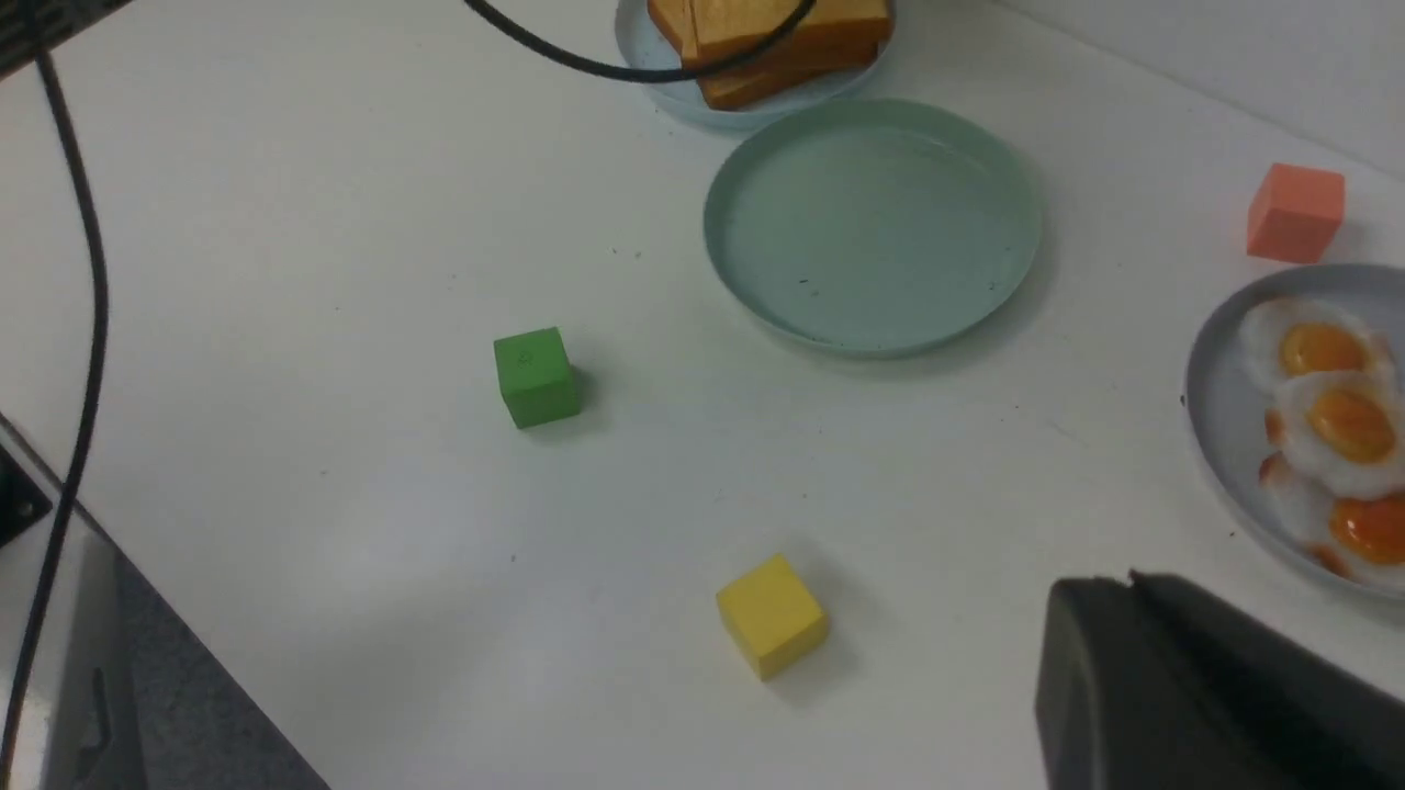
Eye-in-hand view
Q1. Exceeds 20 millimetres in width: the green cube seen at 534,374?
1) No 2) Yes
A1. 2

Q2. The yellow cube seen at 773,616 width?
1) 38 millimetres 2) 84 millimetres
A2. 1

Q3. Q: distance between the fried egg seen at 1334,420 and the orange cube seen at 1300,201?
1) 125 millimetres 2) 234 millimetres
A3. 1

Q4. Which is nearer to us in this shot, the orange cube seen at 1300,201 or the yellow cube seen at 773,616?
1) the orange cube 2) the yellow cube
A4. 2

